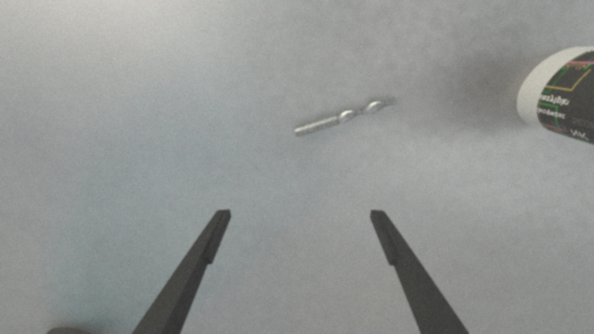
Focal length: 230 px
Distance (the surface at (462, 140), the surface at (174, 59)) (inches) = 8.1
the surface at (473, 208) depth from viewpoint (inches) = 7.4
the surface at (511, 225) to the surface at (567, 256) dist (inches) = 2.8
